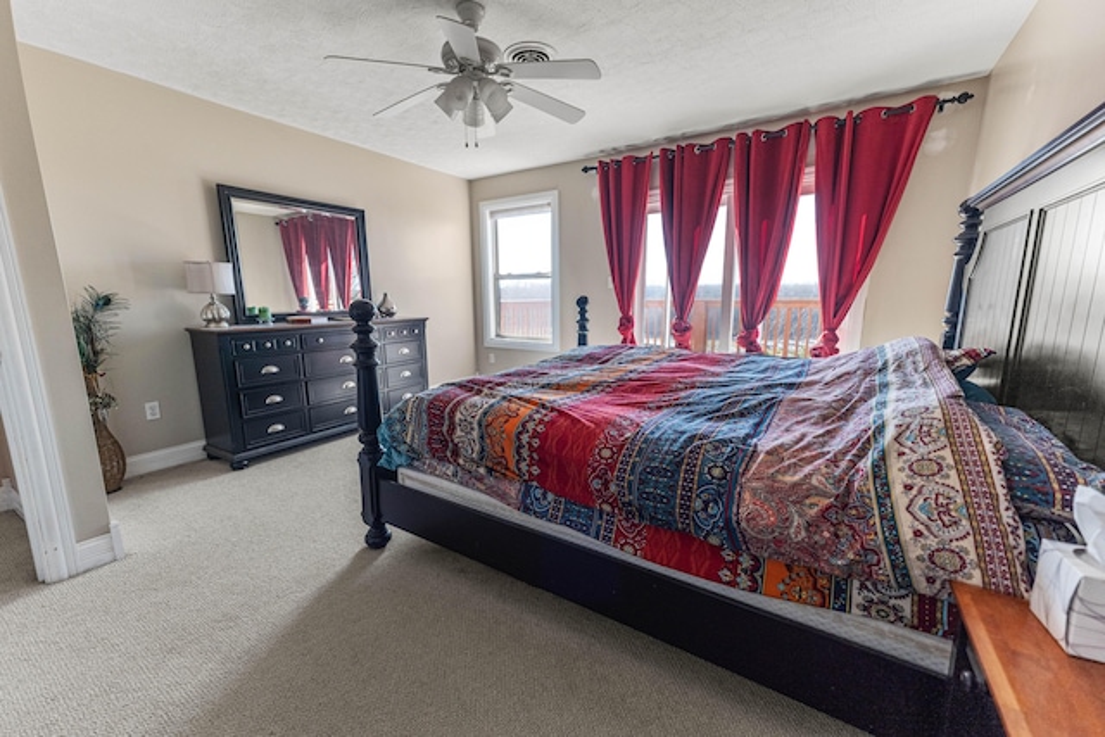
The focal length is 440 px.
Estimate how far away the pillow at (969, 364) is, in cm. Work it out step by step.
Edges: (944, 356), (996, 352)
Real span ~ 20.6 cm
Span in the image = sqrt((996 - 944)**2 + (356 - 352)**2) = 52 px
Distance = focal length * real span / span in the image = 440 * 20.6 / 52 = 174.3 cm
